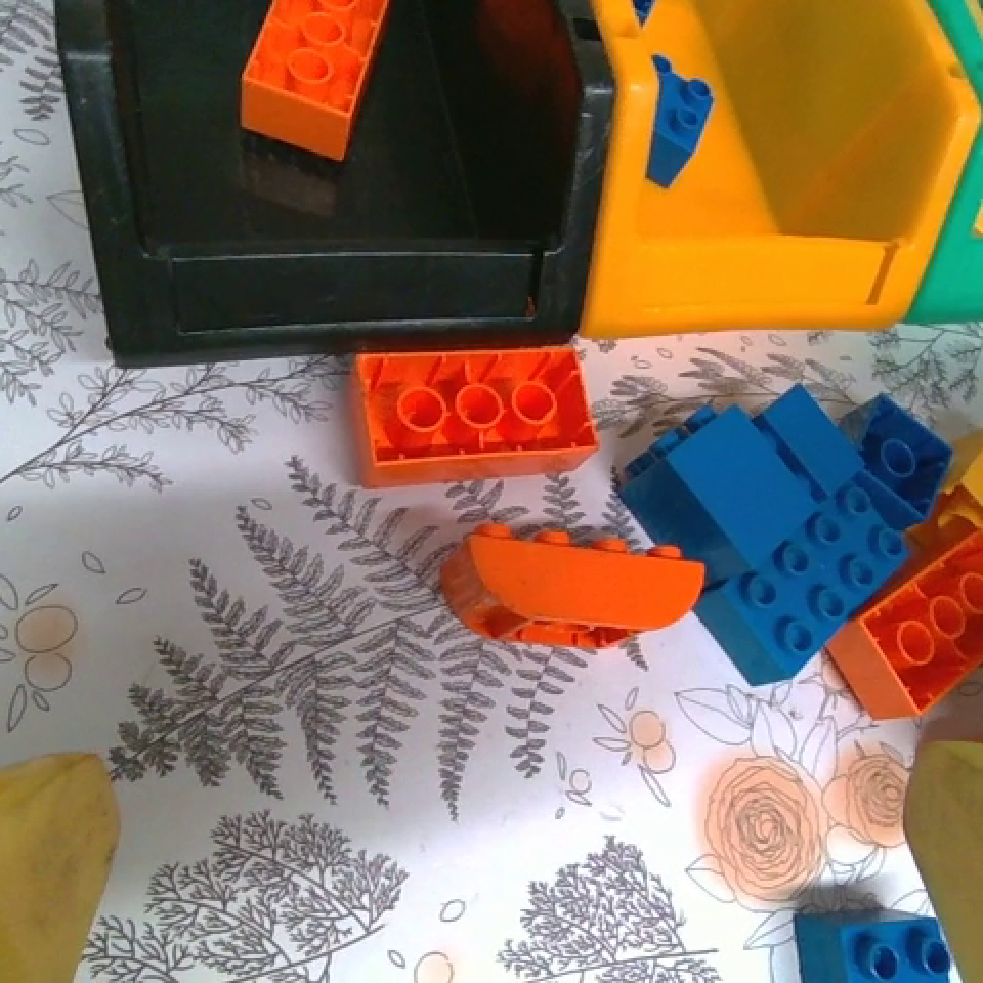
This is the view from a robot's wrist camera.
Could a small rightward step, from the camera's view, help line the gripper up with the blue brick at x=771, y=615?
Yes.
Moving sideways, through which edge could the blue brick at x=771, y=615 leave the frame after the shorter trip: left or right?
Right.
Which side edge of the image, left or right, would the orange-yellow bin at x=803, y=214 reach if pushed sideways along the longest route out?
Left.
